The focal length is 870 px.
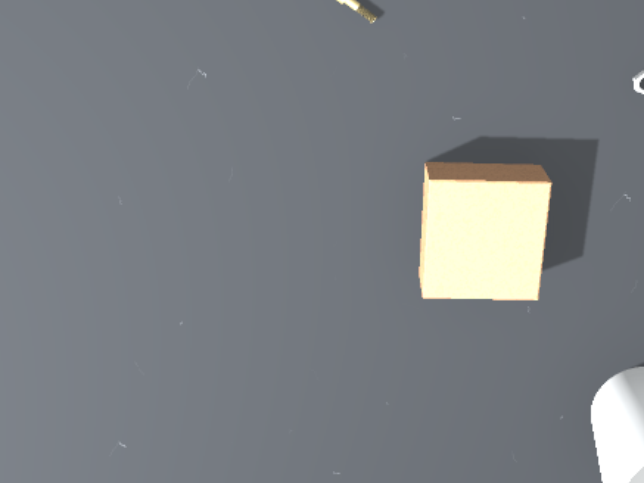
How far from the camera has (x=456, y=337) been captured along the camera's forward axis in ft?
1.537

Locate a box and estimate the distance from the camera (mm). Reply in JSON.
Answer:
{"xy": [484, 230], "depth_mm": 413}

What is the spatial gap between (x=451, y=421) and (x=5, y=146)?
27.6 cm

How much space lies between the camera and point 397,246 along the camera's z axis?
1.476 ft

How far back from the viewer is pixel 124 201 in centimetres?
44.7

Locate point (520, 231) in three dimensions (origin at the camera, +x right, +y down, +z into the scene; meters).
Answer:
(0.095, -0.005, 0.412)

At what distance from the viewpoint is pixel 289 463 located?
0.503 metres

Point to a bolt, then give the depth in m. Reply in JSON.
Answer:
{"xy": [354, 5], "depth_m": 0.401}

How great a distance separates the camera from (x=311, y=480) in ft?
1.664

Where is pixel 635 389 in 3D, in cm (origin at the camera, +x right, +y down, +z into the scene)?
(16.6, 7.8, 44.7)

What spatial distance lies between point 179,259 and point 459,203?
14.9cm

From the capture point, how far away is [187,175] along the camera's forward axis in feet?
1.446

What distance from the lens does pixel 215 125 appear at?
0.431m

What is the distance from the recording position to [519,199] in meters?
0.406
